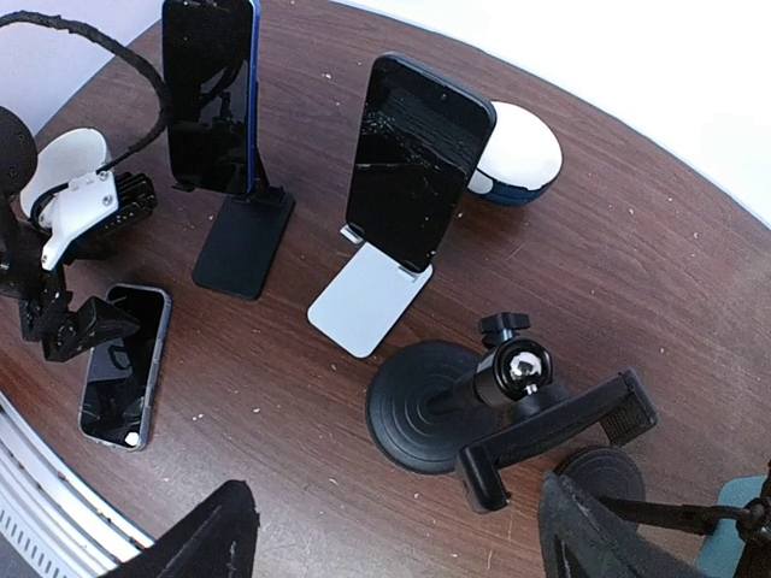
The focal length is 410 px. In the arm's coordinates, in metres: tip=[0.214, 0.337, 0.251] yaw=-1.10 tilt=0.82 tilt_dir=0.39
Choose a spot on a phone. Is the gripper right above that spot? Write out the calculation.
Phone: pixel (122, 376)
Spot straight below the gripper: (374, 468)
Error right in the image ≈ -0.228 m
Error up in the image ≈ 0.063 m
Image right, in the arm's axes = (cos(yaw), sin(yaw)) = (cos(-1.10), sin(-1.10)) = (0.454, -0.891)
Image up, in the arm's axes = (-sin(yaw), cos(yaw)) = (0.891, 0.454)
Move = error right × image right + error up × image up = -0.228 × (0.454, -0.891) + 0.063 × (0.891, 0.454) = (-0.047, 0.232) m
Target = tip + move = (0.214, 0.337) + (-0.047, 0.232) = (0.167, 0.569) m
Distance to move = √((-0.047)² + 0.232²) = 0.237 m
Lined up (within 0.02 m)? 0.237 ≥ 0.02, so no
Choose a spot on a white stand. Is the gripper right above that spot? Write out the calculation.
White stand: pixel (370, 294)
Spot straight below the gripper: (374, 468)
Error right in the image ≈ -0.003 m
Error up in the image ≈ 0.150 m
Image right, in the arm's axes = (cos(yaw), sin(yaw)) = (cos(-1.10), sin(-1.10)) = (0.454, -0.891)
Image up, in the arm's axes = (-sin(yaw), cos(yaw)) = (0.891, 0.454)
Move = error right × image right + error up × image up = -0.003 × (0.454, -0.891) + 0.150 × (0.891, 0.454) = (0.132, 0.071) m
Target = tip + move = (0.214, 0.337) + (0.132, 0.071) = (0.346, 0.408) m
Distance to move = √(0.132² + 0.071²) = 0.150 m
Lined up (within 0.02 m)? 0.150 ≥ 0.02, so no
